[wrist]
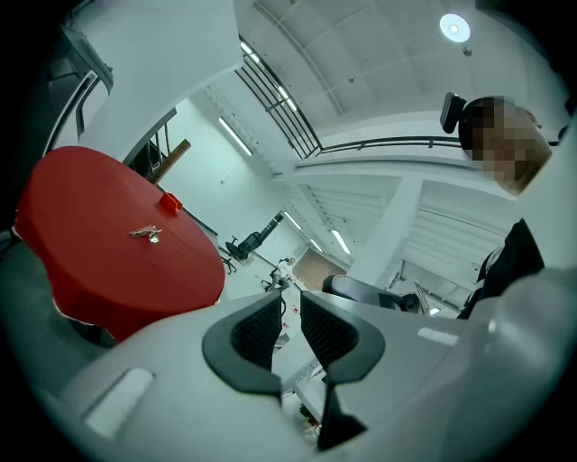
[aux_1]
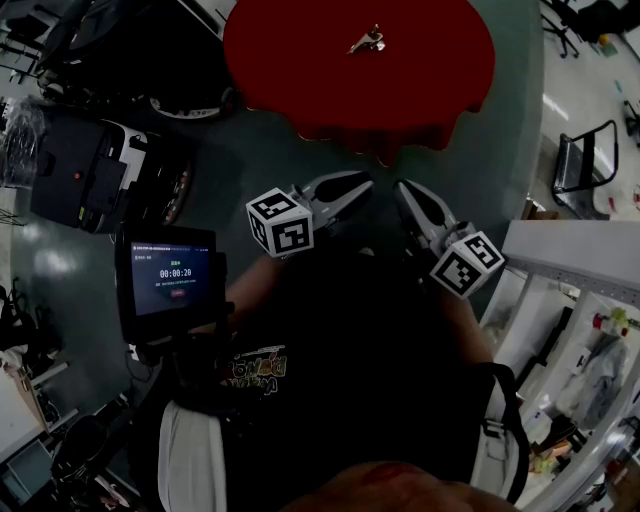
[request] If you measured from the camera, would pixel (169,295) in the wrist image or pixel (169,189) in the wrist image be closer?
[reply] pixel (169,295) in the wrist image
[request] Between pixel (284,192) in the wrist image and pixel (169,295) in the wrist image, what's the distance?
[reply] roughly 14.8 feet
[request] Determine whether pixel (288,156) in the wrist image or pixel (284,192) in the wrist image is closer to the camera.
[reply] pixel (288,156) in the wrist image
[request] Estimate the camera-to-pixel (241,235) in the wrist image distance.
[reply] roughly 14.2 feet
